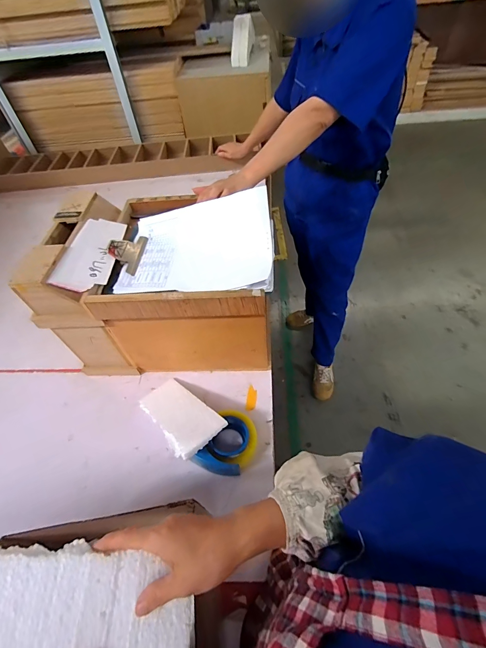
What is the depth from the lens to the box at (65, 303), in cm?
73.9
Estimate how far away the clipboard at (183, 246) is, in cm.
61.0
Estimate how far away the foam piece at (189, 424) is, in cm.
65.1
